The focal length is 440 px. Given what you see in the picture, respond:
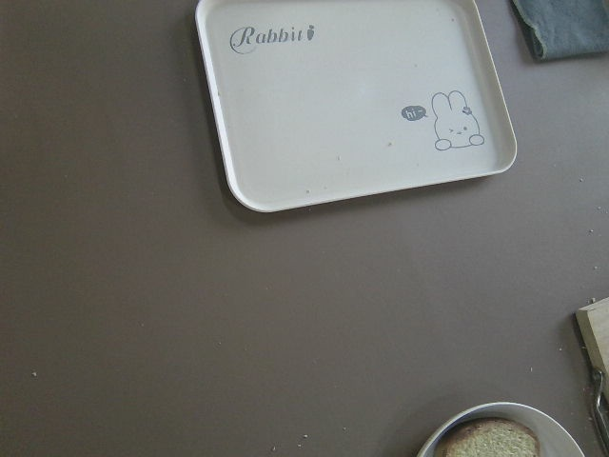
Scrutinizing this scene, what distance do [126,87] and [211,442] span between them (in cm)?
31.1

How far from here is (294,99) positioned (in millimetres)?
429

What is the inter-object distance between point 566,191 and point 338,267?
282mm

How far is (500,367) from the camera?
0.430 m

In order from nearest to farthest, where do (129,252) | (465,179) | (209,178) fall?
(129,252) < (209,178) < (465,179)

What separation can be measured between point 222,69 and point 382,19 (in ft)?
0.603

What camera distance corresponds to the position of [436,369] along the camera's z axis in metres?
0.414

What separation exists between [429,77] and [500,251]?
198 mm

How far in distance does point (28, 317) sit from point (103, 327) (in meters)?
0.056

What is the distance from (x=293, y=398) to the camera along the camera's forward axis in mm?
378

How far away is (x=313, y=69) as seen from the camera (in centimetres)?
44.0

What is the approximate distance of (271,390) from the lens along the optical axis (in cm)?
37.5

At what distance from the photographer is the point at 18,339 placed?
1.105 feet

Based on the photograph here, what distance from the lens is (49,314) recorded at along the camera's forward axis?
1.133ft

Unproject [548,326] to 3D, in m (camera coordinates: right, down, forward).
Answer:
(0.249, 0.097, 0.452)

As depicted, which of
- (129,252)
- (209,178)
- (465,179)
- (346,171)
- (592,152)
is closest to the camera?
(129,252)

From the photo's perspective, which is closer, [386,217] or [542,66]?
[386,217]

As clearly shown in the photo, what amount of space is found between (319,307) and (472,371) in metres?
0.163

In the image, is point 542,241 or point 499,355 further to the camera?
point 542,241

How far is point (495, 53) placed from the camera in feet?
1.642

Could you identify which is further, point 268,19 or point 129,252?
point 268,19

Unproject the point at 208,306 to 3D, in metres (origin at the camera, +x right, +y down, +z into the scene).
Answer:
(-0.081, 0.064, 0.375)

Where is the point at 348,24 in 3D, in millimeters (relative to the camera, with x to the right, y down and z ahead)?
(45, -215, 460)
